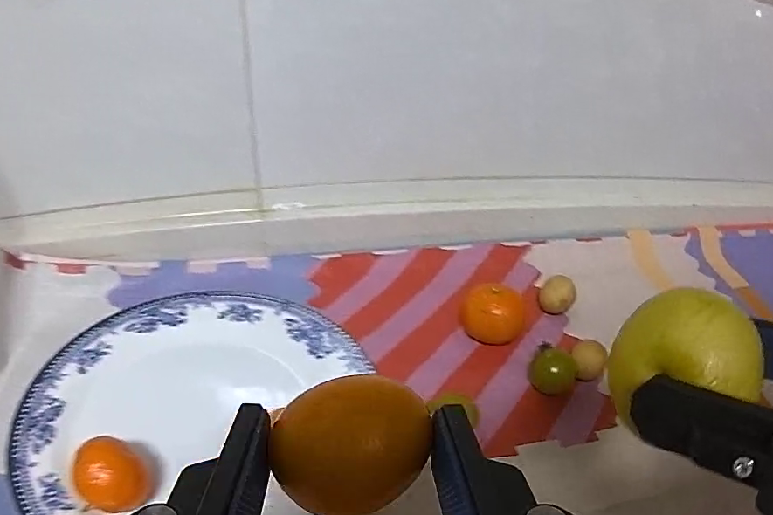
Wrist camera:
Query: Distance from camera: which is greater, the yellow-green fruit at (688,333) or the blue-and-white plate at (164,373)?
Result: The blue-and-white plate
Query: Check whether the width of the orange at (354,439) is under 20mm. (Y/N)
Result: N
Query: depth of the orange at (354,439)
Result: 108mm
